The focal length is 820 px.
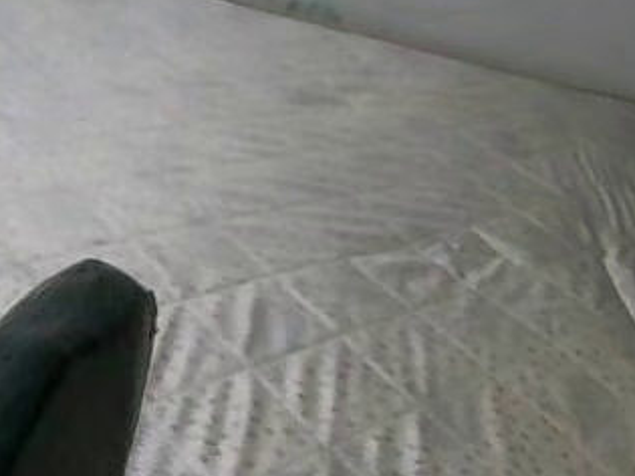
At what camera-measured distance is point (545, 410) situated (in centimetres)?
71.2

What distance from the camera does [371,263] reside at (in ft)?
2.755

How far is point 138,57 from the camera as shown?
1117 millimetres

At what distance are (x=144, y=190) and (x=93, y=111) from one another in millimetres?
170

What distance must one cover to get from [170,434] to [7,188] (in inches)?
13.47

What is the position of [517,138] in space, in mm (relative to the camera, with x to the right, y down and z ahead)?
(286, -141, 1178)

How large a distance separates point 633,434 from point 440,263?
0.262 metres

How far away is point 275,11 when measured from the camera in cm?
140.0

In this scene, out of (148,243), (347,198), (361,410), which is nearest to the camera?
(361,410)

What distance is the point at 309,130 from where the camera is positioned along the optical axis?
105.9 centimetres

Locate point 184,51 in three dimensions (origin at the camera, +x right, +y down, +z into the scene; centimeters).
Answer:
(-18.2, -25.6, 116.5)

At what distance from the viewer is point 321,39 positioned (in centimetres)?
132.4

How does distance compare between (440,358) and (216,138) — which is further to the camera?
(216,138)

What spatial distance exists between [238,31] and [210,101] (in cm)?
25.9

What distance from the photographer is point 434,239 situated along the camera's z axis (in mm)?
907

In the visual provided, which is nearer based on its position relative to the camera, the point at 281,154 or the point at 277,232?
the point at 277,232

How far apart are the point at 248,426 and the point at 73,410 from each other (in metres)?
0.557

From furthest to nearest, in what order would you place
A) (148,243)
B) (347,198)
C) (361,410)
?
(347,198) > (148,243) > (361,410)

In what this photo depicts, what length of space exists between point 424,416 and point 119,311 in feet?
2.000

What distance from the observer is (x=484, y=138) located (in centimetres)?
115.6

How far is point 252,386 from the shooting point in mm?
654

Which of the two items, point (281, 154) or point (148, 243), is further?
point (281, 154)

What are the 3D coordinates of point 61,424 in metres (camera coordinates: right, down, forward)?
(-0.022, 0.016, 0.073)
